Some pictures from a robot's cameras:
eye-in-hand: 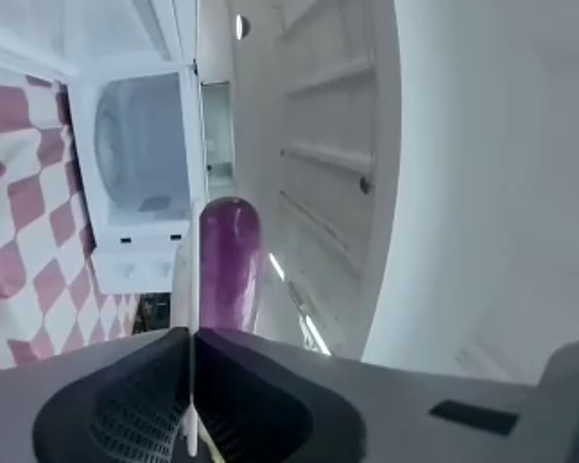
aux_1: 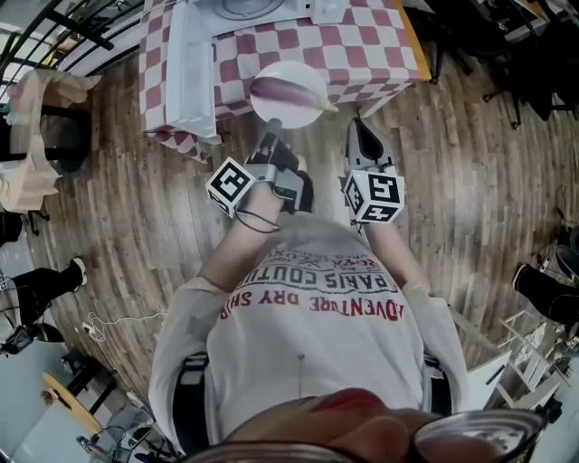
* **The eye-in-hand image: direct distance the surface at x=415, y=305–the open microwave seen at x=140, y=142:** 225.4 centimetres
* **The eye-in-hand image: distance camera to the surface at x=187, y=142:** 43.9 centimetres
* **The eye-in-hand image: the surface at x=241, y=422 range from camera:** 8.3 centimetres
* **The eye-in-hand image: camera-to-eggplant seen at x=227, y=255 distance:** 14.4 centimetres
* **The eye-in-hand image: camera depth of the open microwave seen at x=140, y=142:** 60.7 centimetres
